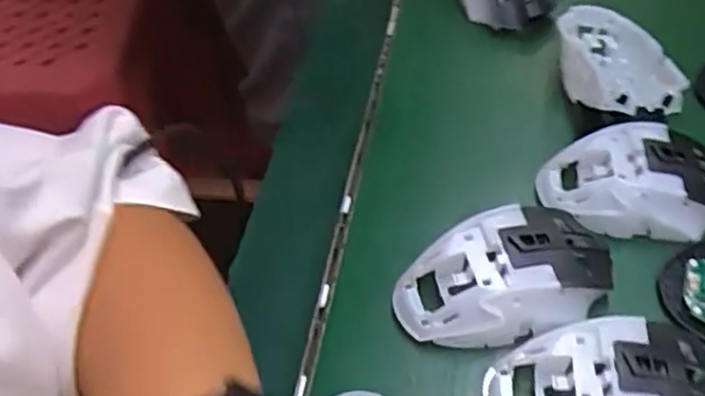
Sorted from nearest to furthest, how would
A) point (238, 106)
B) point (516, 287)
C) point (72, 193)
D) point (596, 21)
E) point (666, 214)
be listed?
point (72, 193) → point (516, 287) → point (666, 214) → point (596, 21) → point (238, 106)

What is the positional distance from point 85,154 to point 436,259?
16.6 cm

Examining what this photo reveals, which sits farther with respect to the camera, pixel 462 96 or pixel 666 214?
pixel 462 96

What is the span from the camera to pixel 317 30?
0.714 metres

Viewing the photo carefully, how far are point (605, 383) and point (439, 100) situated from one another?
31.1 centimetres

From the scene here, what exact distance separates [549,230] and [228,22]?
0.529 m

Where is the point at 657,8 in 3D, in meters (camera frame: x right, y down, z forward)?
(0.249, -0.156, 0.560)

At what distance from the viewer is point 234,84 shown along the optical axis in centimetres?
94.1

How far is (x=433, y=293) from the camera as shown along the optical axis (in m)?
0.364

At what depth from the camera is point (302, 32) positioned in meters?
0.728

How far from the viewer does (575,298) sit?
0.347 meters

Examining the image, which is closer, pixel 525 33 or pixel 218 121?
pixel 525 33

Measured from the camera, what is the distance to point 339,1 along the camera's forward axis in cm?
64.8

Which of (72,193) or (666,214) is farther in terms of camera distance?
(666,214)

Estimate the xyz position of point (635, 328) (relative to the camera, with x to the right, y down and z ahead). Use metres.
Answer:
(0.132, 0.061, 0.317)

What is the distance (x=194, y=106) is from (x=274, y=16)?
1.084 feet

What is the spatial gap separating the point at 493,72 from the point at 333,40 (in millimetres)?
219

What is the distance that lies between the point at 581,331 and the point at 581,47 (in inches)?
8.08

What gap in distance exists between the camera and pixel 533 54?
485mm

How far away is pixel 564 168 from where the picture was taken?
416mm

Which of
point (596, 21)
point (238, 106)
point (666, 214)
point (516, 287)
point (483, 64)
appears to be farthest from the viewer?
point (238, 106)

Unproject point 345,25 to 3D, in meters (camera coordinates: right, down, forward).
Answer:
(-0.004, -0.156, 0.663)

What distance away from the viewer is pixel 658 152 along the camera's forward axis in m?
0.377
